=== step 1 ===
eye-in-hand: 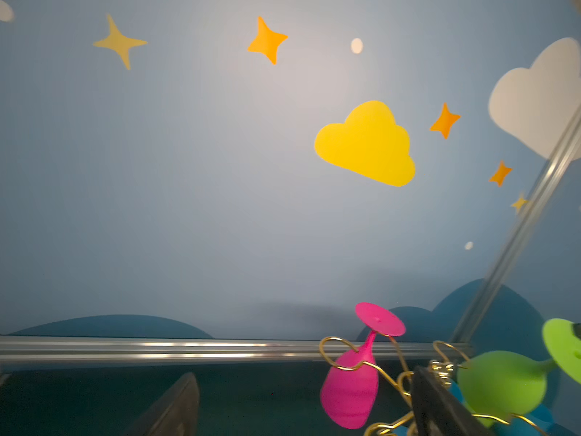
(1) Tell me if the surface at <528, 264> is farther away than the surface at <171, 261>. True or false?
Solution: true
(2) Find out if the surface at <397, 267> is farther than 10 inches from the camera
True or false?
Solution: true
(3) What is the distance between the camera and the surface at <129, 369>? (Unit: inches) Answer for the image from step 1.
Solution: 18.8 inches
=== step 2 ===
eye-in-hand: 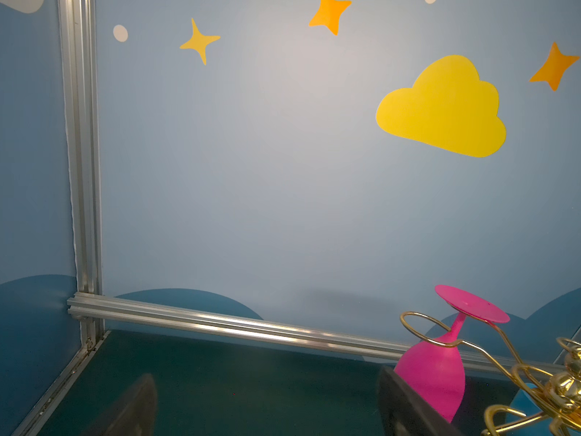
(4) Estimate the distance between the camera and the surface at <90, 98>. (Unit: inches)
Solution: 15.2 inches
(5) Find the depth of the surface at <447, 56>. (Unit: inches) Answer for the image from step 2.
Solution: 18.0 inches
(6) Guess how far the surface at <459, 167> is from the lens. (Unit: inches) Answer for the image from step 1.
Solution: 23.2 inches
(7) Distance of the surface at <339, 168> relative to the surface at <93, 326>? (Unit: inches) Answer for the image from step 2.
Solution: 22.6 inches
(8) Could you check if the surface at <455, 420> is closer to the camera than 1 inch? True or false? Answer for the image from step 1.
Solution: false
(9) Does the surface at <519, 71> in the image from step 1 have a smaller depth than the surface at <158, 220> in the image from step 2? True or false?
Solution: false
